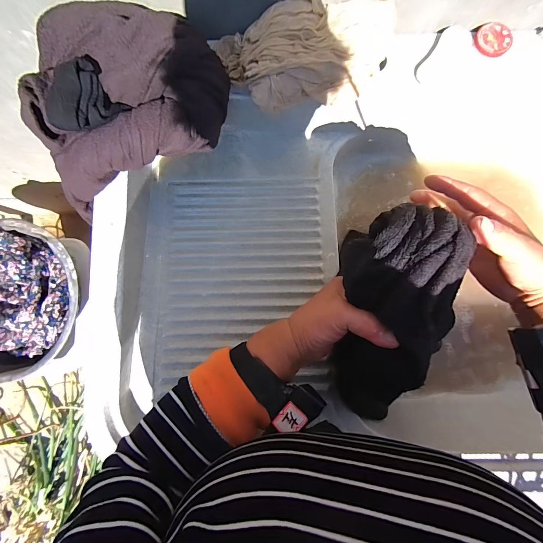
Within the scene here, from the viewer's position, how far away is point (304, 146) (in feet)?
1.62

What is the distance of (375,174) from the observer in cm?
56.8

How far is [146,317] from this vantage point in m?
0.43

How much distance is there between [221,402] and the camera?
0.29m

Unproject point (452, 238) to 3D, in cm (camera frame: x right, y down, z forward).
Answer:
(13.4, -2.5, 23.7)

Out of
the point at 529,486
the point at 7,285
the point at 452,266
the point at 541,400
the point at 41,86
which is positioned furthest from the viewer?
the point at 7,285

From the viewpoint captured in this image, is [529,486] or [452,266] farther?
[529,486]

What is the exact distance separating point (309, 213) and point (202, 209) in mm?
163

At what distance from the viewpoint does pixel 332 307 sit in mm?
295

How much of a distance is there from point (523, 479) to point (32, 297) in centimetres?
92.0

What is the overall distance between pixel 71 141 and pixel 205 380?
29.7cm

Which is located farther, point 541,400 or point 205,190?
point 205,190

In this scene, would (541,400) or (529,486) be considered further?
(529,486)

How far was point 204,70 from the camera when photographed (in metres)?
0.34

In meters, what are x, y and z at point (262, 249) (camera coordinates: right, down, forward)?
(-0.014, -0.033, 0.451)

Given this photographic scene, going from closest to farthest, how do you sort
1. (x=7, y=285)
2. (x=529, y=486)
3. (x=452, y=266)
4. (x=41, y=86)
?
(x=452, y=266) → (x=41, y=86) → (x=529, y=486) → (x=7, y=285)

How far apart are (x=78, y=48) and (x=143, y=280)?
27.7cm

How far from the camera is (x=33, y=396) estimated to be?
1112mm

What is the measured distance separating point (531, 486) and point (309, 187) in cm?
44.4

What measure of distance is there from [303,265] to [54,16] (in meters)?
0.40

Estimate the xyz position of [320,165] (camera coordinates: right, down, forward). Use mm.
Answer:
(77, -168, 490)

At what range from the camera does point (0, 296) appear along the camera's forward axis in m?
0.74

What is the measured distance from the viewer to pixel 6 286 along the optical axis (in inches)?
29.25
